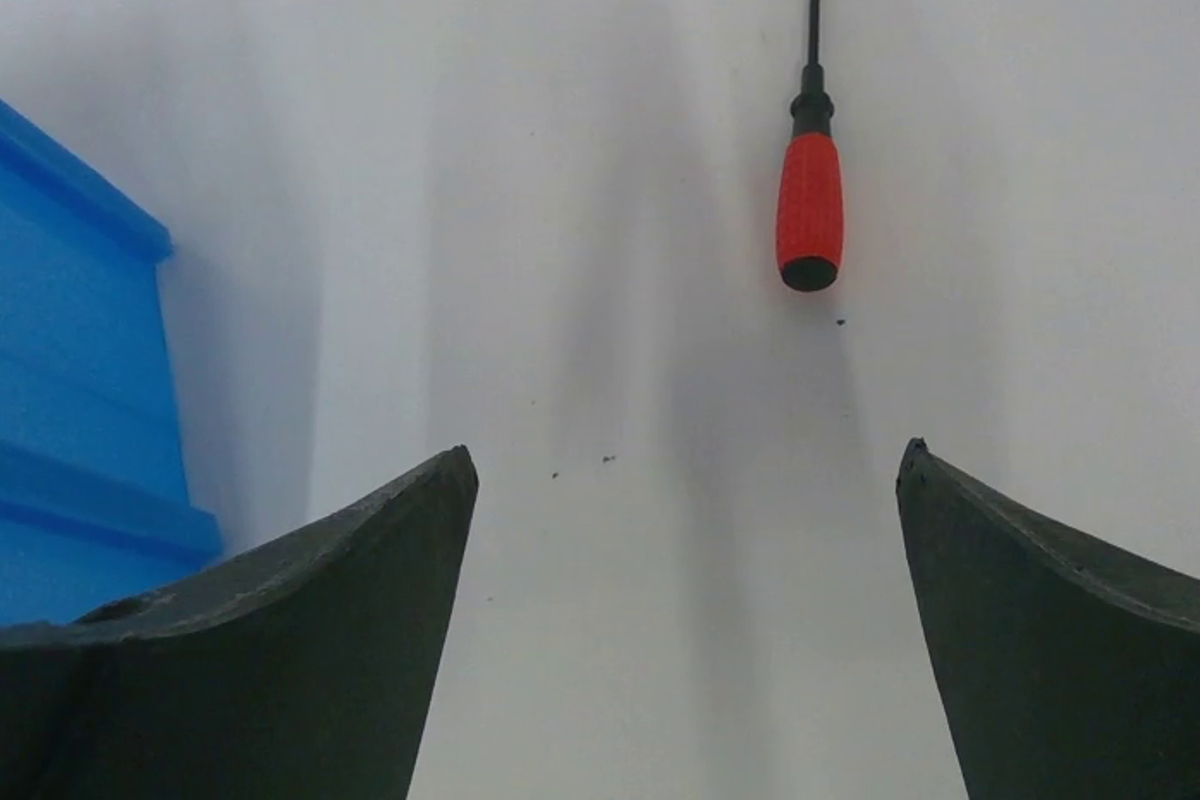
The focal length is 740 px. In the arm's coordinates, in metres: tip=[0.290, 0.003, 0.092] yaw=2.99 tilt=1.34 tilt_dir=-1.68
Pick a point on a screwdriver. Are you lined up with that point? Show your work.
Screwdriver: at (812, 198)
Going straight down, the gripper lands at: (733, 559)
Offset right in the image ≈ 0.031 m
Offset up in the image ≈ 0.113 m
Image right, in the arm's axes = (cos(yaw), sin(yaw)) = (cos(2.99), sin(2.99)) = (-0.989, 0.151)
Image up, in the arm's axes = (-sin(yaw), cos(yaw)) = (-0.151, -0.989)
Move = offset right * image right + offset up * image up = 0.031 * (-0.989, 0.151) + 0.113 * (-0.151, -0.989) = (-0.048, -0.107) m
Target = tip + move = (0.290, 0.003) + (-0.048, -0.107) = (0.242, -0.104) m
Distance to move = sqrt((-0.048)^2 + (-0.107)^2) = 0.117 m
Lined up (within 0.02 m)? 0.117 >= 0.02, so no
